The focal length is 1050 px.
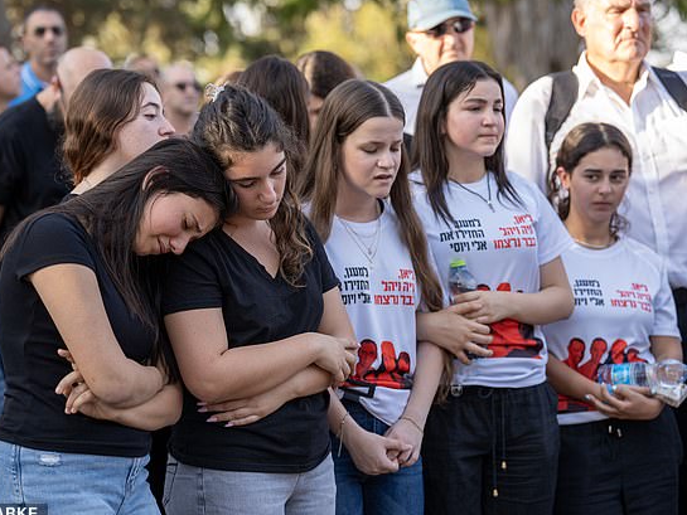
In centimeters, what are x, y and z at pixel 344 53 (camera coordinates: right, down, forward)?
(3, -449, 2315)

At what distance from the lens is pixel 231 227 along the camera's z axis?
3.04 m

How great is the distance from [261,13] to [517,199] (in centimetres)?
1189

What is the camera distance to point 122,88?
10.6 ft

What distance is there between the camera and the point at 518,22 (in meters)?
12.5

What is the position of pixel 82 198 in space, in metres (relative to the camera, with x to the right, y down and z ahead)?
(-0.69, -0.16, 2.76)

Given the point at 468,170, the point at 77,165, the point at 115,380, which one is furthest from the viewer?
the point at 468,170

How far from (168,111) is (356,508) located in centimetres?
329

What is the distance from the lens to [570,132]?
14.4 feet

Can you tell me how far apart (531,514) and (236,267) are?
61.0 inches

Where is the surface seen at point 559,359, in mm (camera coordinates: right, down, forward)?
(848, 402, 4158)

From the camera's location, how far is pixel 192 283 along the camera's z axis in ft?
9.48

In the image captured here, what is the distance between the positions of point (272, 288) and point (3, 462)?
87 centimetres

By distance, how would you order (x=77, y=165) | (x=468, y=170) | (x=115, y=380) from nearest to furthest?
1. (x=115, y=380)
2. (x=77, y=165)
3. (x=468, y=170)

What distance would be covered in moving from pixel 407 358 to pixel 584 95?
5.65ft

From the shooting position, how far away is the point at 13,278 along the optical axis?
261 centimetres

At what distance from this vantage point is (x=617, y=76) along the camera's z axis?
466 centimetres

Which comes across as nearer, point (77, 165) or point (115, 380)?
point (115, 380)

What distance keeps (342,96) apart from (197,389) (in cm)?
122

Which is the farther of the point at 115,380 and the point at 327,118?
the point at 327,118

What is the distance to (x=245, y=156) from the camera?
115 inches

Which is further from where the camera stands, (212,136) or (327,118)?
(327,118)

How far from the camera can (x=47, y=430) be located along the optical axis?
8.61ft
